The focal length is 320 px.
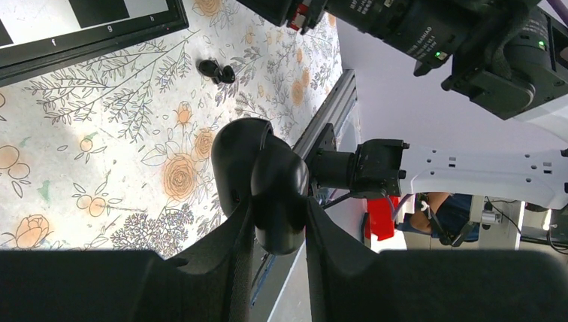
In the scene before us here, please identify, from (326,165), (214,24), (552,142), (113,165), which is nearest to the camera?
(113,165)

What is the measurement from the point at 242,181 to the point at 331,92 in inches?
21.74

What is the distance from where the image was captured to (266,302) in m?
0.431

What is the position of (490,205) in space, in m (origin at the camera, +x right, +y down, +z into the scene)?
(0.625, 0.135, 0.962)

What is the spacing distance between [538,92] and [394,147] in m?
0.235

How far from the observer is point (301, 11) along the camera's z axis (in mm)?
249

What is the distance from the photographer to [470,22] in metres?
0.232

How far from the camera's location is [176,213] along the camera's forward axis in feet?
0.925

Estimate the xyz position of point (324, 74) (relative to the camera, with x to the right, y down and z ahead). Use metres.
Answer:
(0.074, -0.158, 0.589)

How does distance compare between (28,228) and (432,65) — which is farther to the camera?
(432,65)

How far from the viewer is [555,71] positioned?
0.231 metres

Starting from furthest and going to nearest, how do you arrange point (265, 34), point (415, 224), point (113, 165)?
point (415, 224) → point (265, 34) → point (113, 165)

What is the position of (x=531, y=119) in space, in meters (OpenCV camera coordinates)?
(0.217, -0.036, 0.278)

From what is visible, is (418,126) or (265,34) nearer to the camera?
(265,34)

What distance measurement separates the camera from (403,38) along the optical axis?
247 millimetres

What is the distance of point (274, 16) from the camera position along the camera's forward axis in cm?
25.7

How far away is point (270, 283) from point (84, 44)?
1.183 feet

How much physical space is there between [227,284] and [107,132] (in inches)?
7.55

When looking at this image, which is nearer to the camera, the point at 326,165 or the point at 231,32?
the point at 231,32

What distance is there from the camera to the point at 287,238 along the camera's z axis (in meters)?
0.134

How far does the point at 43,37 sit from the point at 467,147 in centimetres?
82.5

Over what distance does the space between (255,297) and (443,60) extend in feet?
1.105

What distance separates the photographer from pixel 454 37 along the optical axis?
0.777 ft
